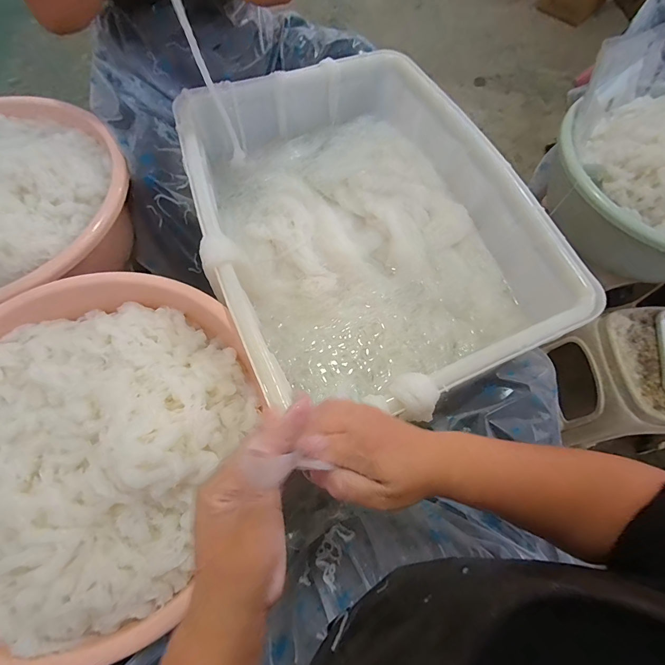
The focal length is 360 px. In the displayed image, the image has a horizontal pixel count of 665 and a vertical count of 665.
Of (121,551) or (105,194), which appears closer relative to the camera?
(121,551)

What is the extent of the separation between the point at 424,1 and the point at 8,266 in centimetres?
195.5

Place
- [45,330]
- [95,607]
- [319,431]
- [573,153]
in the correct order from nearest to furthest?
[319,431] < [95,607] < [45,330] < [573,153]

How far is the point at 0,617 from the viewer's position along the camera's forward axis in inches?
14.48

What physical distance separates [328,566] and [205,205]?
529mm

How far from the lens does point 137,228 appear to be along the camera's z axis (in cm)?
71.1

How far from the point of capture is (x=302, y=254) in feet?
2.064

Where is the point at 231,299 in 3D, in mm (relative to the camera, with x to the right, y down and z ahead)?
(-139, -45, 491)

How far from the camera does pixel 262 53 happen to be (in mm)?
734

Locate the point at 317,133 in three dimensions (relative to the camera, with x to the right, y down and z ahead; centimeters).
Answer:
(-3.2, -44.1, 78.9)

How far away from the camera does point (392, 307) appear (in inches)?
24.22

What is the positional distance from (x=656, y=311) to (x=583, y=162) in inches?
13.26

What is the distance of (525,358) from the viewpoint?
1.605 feet

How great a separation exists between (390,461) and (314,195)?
0.584m

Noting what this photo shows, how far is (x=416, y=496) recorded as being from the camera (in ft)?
0.916

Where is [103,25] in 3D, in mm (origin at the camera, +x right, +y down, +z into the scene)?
(-419, -563, 652)

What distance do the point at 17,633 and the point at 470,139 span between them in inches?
36.09

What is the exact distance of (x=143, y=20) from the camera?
62.0 cm

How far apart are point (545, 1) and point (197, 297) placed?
82.34 inches

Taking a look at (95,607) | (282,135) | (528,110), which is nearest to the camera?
(95,607)

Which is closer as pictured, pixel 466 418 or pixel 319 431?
pixel 319 431

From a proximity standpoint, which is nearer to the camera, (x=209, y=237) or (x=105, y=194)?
(x=209, y=237)

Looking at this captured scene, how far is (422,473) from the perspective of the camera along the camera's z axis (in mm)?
284
